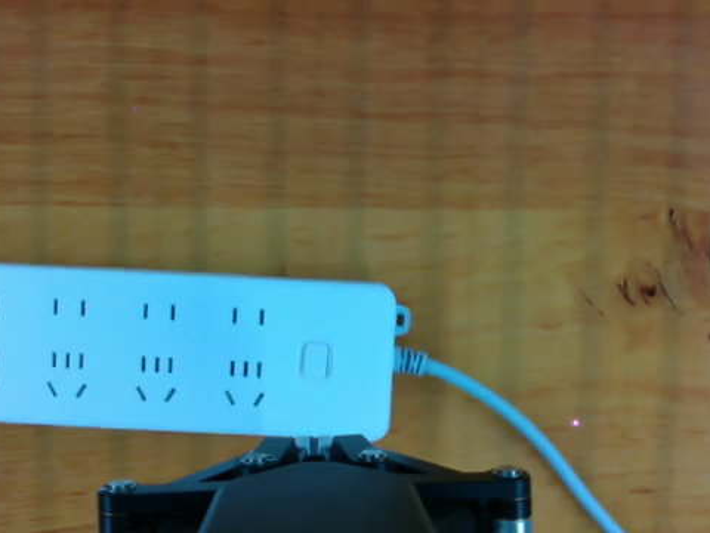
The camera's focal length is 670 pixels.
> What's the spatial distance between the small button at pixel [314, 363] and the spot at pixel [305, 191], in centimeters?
8.6 centimeters.
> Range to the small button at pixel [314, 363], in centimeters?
30.8 centimeters.
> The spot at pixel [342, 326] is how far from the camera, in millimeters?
310 millimeters.
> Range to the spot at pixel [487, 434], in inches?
13.5 inches.
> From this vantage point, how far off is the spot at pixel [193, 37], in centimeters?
32.8 centimeters.
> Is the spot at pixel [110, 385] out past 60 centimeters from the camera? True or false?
False.
